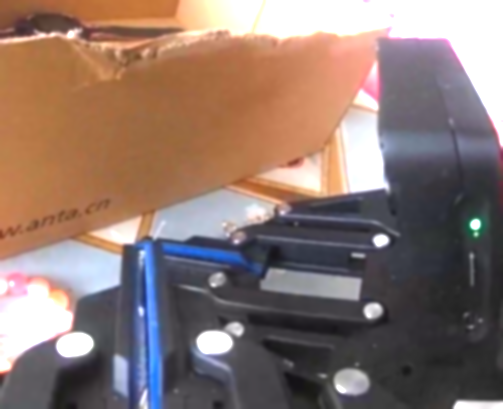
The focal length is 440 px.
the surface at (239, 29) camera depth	349 mm
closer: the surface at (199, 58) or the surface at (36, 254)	the surface at (199, 58)
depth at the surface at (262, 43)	175 mm
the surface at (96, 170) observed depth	167 mm
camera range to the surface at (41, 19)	281 mm
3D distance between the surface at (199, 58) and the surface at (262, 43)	34 mm
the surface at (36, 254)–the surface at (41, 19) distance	201 mm
